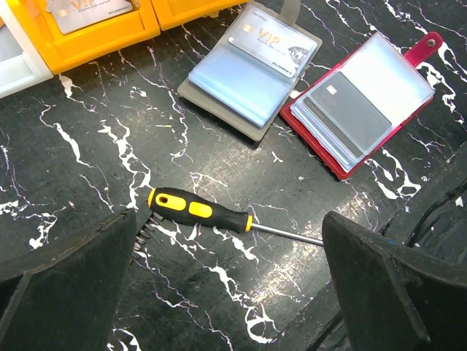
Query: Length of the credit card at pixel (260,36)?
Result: It comes to about 3.7 inches.
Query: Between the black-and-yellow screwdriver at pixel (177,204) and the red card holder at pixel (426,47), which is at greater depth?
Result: Looks like the red card holder.
